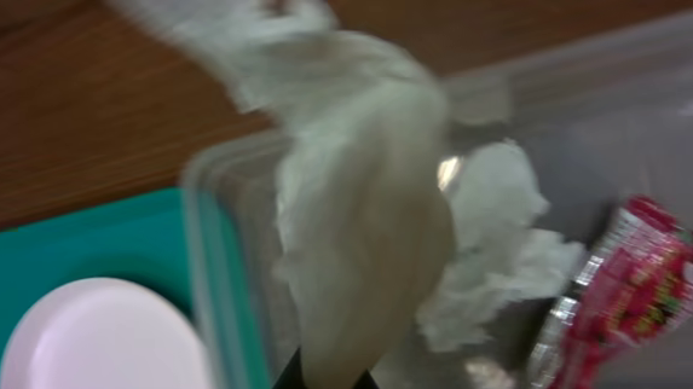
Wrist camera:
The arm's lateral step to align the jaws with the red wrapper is 6.9 in right.
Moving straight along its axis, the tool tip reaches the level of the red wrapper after 4.3 in.
